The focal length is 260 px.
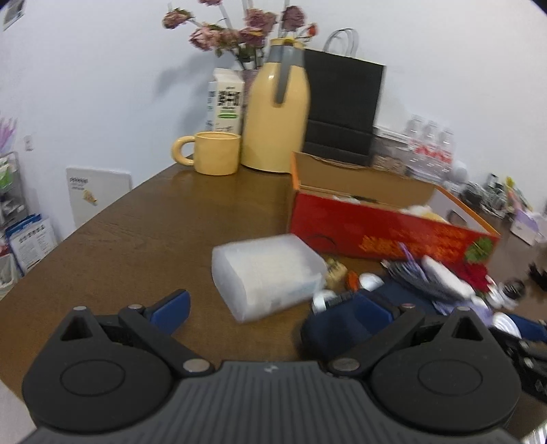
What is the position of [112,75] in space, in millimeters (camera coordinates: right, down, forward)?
(-605, -580, 698)

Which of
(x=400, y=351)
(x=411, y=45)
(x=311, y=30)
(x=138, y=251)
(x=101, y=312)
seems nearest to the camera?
(x=400, y=351)

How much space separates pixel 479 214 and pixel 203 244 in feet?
2.705

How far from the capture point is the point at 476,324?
0.068 meters

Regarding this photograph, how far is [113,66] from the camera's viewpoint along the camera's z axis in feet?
2.238

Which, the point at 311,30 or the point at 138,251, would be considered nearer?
the point at 138,251

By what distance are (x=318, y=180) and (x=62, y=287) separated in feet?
1.469

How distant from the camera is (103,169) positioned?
88.3 cm

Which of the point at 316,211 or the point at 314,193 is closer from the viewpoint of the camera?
the point at 316,211

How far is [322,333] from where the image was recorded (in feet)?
0.526

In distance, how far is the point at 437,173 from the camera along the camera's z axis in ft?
2.278

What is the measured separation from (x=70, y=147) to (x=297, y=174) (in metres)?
1.062

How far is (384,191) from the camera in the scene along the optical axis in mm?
483

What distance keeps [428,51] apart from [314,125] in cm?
50.0

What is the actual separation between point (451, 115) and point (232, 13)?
2.592 feet

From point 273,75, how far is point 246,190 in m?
0.257

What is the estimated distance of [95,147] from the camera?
839 millimetres

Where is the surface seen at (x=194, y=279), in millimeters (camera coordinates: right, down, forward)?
(-74, 49, 232)

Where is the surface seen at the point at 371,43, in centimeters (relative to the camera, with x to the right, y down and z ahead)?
(30.3, -56.5, 58.6)

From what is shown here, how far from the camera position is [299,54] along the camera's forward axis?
470mm

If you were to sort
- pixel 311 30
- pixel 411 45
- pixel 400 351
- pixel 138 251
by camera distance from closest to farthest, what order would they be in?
pixel 400 351 → pixel 138 251 → pixel 311 30 → pixel 411 45

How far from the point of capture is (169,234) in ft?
0.956

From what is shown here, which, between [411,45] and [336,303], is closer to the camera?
[336,303]
